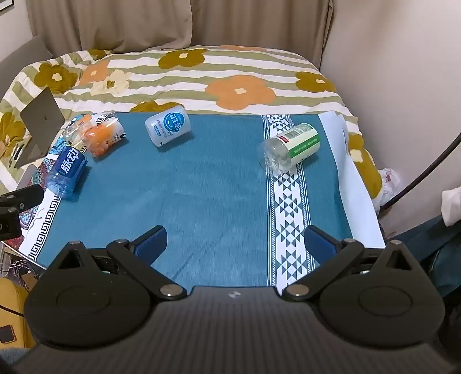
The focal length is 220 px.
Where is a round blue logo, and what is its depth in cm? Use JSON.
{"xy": [173, 121], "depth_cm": 37.1}
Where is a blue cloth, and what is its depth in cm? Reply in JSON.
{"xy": [202, 186], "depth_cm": 35.6}
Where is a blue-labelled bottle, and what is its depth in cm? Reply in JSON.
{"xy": [61, 181], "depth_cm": 28.9}
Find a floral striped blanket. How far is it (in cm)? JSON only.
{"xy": [223, 79], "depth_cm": 90.2}
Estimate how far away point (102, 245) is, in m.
0.280
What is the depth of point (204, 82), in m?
0.888
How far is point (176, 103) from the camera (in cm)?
80.2
